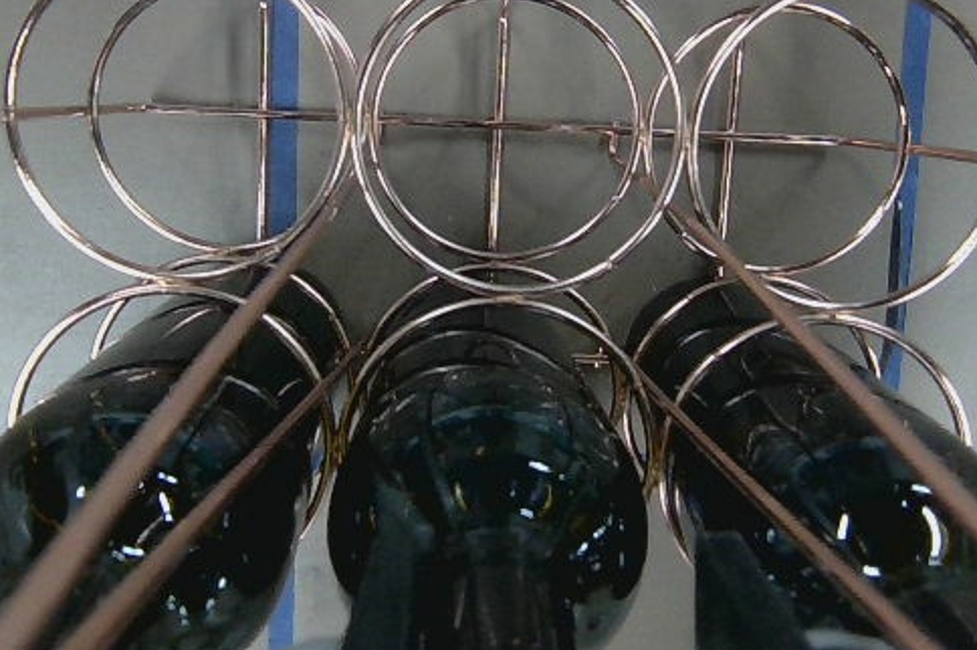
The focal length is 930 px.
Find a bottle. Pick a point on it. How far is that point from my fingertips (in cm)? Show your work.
Where the fingertips would meet: pixel (555, 586), depth ≈ 16.0 cm
Bottle: pixel (483, 428), depth ≈ 18.2 cm
Ahead = object depth − fingertip depth = 18.2 − 16.0 = 2.2 cm
Right of the fingertips ≈ -1.3 cm
Down from the fingertips ≈ -2.2 cm
Straight-line distance = √(ahead² + right² + down²) = √(2.2² + (-1.3)² + (-2.2)²) = 3.4 cm
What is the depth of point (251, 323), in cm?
23.8
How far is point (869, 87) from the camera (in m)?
0.352
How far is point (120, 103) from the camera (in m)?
0.343
